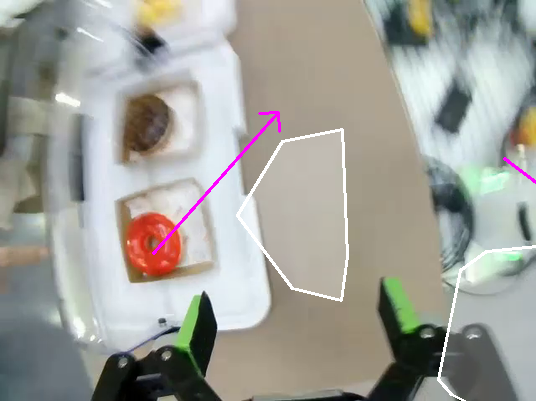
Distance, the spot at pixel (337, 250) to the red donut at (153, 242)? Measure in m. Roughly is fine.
It comes to 0.26 m.

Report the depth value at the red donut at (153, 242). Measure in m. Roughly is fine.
Its depth is about 0.41 m.

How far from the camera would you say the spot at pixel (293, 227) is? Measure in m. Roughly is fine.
Roughly 0.42 m from the viewpoint.

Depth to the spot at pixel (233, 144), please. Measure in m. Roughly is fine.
Roughly 0.42 m.

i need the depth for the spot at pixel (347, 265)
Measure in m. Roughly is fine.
The depth is 0.40 m.

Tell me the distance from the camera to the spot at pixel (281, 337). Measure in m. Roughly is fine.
Maybe 0.41 m.

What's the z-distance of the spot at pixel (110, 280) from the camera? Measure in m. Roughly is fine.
The depth is 0.45 m.

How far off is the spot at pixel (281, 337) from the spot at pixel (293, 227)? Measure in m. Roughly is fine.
It comes to 0.16 m.

